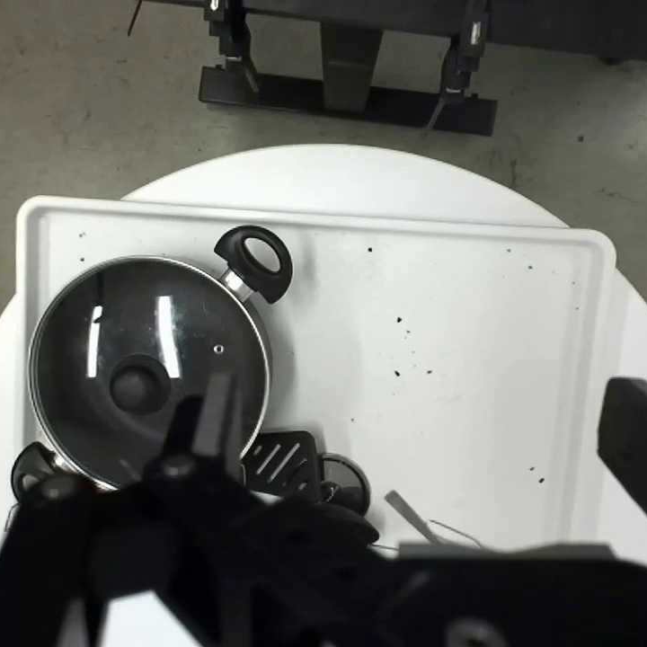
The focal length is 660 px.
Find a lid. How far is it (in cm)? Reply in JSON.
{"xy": [146, 329], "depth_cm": 73.6}
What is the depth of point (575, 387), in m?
0.715
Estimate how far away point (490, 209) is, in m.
0.711
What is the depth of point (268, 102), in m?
1.387
